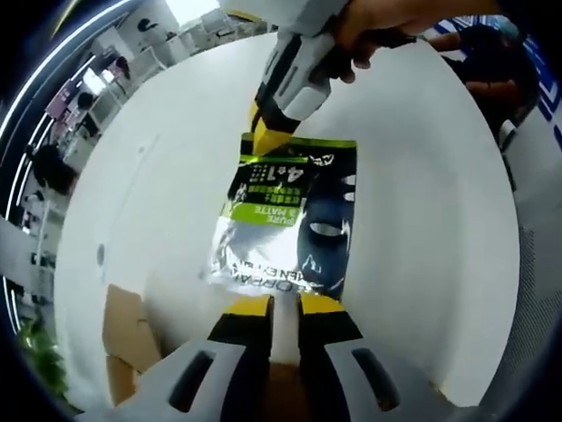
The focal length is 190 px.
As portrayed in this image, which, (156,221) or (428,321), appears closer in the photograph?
(428,321)

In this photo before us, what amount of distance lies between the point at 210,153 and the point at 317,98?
0.153 meters

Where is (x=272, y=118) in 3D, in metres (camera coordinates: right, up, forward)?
(-0.007, 0.073, 0.140)

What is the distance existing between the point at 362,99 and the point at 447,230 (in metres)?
0.181

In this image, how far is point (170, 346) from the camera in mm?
140

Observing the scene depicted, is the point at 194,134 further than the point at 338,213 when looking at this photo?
Yes

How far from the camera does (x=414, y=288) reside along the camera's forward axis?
0.115 meters

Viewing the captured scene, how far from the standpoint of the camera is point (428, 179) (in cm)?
14.2

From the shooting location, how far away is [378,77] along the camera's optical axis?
20.9cm

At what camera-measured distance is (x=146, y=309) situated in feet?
0.530

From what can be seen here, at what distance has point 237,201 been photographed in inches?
7.12

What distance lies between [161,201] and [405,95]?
0.356 metres

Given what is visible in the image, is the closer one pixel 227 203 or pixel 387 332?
pixel 387 332

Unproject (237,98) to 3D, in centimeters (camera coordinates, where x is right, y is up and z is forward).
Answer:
(-6.8, 17.3, 25.4)

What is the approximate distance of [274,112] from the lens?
136mm

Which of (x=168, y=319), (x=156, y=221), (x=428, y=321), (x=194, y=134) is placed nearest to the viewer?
(x=428, y=321)

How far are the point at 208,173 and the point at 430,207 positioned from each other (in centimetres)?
23.3

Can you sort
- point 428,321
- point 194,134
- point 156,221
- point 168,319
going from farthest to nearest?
point 194,134 → point 156,221 → point 168,319 → point 428,321

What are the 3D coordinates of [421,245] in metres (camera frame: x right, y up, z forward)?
(0.115, -0.029, 0.125)

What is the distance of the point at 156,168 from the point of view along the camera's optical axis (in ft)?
0.798

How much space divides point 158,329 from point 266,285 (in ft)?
0.479

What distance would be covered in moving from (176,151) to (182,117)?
89 millimetres

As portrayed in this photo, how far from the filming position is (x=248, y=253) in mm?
158
